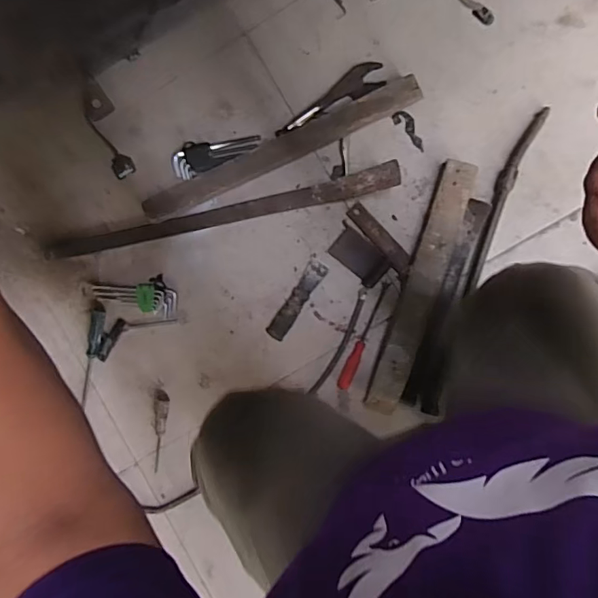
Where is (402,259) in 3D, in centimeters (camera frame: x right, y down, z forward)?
(18.7, -7.1, 87.6)

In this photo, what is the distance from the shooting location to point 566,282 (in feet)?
1.69

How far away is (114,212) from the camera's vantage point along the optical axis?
0.93 m

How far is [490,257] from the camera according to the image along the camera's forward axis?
0.86 metres

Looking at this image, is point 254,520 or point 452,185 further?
point 452,185

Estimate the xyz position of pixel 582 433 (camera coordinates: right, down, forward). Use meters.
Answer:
(0.202, 0.096, 0.345)

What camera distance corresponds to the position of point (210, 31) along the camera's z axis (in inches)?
35.46

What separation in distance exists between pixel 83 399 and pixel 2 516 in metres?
0.68

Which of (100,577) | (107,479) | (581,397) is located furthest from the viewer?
(581,397)

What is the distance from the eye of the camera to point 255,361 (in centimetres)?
90.9

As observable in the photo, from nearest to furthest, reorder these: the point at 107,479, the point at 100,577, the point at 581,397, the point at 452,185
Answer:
the point at 100,577 < the point at 107,479 < the point at 581,397 < the point at 452,185

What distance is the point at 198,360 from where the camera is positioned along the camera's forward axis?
0.92 m

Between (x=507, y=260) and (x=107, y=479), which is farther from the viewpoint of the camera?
(x=507, y=260)

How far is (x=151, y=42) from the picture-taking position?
2.926ft

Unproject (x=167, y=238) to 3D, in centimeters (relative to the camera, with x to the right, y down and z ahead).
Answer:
(-24.8, -11.5, 91.6)

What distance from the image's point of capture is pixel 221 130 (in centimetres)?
91.0

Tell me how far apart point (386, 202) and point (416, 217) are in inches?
2.43

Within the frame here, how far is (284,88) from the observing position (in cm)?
90.1

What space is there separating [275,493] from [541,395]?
31.1cm

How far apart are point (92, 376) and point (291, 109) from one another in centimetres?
62.9

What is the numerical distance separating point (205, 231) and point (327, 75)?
0.37m

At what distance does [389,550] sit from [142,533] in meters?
0.17

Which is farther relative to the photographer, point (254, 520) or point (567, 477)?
point (254, 520)
